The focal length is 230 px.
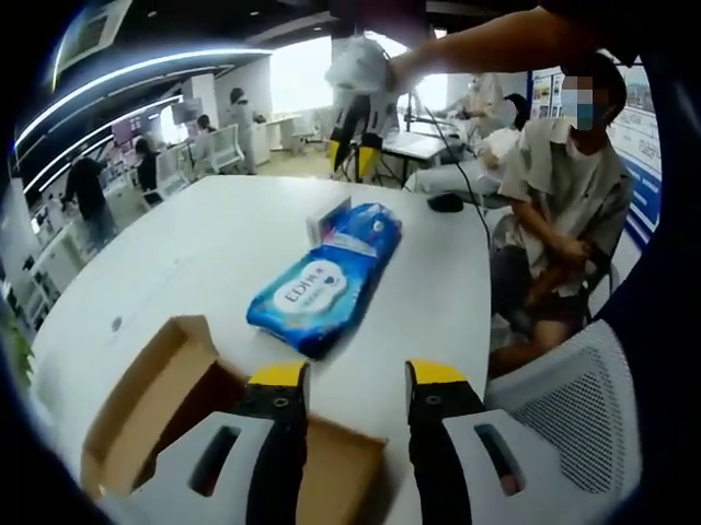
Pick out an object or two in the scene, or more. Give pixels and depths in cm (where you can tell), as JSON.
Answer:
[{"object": "flowered pack", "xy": [367, 225], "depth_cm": 38.4}, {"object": "seated person", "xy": [563, 186]}, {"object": "small white carton", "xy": [326, 220], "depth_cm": 40.1}, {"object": "open cardboard shoe box", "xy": [165, 400]}, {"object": "wipes pack", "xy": [315, 290], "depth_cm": 29.6}, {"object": "mesh chair", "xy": [581, 421]}]

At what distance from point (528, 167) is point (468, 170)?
939mm

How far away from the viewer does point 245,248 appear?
43.1 centimetres

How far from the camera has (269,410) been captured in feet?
0.209

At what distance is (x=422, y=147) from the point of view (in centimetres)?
67.4

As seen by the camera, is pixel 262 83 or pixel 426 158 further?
pixel 262 83

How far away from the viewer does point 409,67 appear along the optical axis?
0.236 metres

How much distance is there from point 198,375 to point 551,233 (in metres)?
0.862

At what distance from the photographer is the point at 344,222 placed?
0.401m

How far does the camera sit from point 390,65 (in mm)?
228

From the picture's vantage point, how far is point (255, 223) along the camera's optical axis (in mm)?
506

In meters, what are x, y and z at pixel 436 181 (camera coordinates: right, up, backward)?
(0.477, 0.492, -1.313)

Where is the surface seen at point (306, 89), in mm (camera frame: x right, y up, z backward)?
(-1055, 3418, -3588)

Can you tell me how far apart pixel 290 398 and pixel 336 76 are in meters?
0.317

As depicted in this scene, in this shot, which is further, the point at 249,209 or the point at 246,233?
the point at 249,209

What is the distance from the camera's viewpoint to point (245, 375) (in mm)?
151

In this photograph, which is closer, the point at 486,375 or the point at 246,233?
the point at 486,375

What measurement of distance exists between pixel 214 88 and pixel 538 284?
6205 mm
